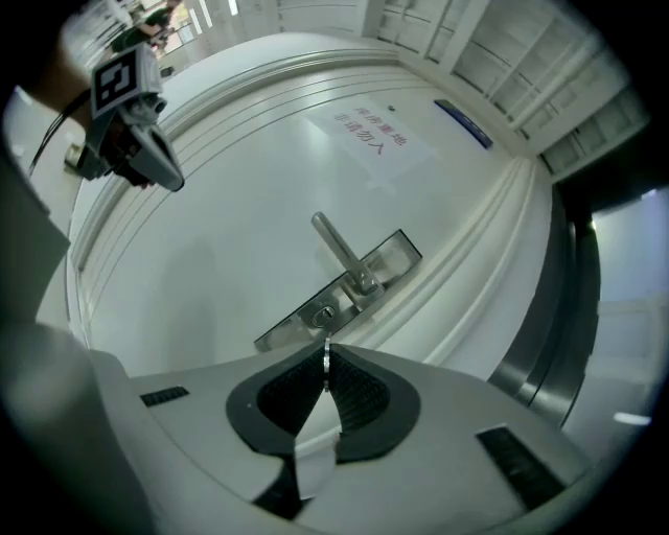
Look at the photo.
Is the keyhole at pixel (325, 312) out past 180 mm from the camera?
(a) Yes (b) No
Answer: a
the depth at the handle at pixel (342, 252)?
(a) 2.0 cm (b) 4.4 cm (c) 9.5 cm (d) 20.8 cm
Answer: d
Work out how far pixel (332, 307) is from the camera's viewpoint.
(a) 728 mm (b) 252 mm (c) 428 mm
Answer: b
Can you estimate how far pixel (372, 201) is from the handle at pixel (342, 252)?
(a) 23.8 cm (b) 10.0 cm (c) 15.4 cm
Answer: c
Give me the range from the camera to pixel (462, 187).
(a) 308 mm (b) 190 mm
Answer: a
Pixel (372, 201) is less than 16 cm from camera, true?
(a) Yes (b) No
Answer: b
